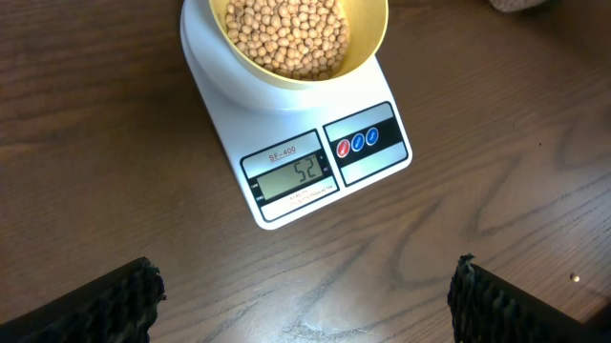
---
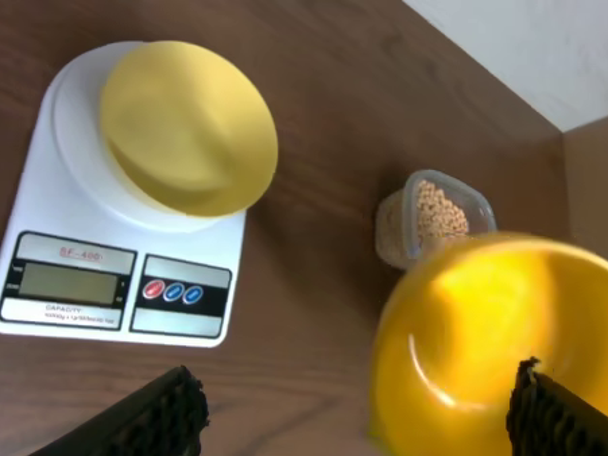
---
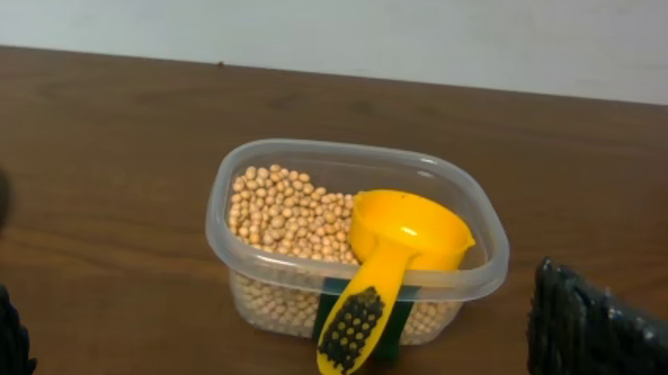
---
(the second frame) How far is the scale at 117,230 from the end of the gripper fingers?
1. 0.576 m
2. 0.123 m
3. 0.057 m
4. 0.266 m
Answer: 4
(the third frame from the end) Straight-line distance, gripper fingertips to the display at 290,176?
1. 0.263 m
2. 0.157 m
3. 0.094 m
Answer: 2
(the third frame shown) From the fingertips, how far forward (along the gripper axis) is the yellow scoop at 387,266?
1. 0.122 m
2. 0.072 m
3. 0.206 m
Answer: 1
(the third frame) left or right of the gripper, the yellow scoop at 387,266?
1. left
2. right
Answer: 2
